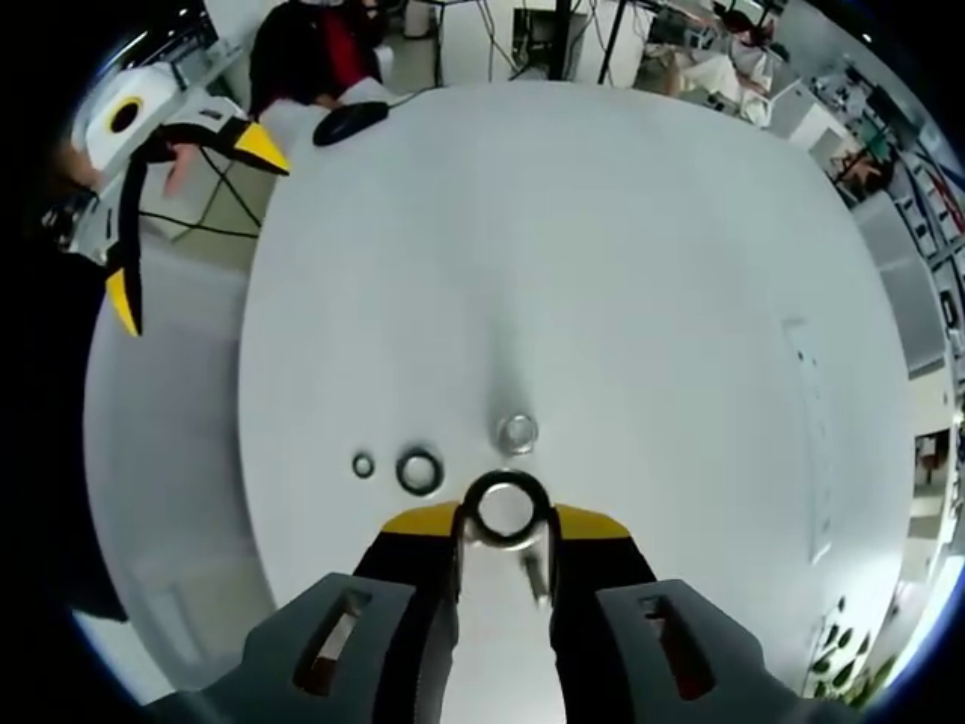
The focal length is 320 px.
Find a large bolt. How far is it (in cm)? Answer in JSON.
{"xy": [517, 433], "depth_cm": 15.9}
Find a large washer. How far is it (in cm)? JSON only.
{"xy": [505, 509], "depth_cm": 20.9}
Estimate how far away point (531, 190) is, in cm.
27.6
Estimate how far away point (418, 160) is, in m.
0.289
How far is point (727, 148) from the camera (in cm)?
31.9
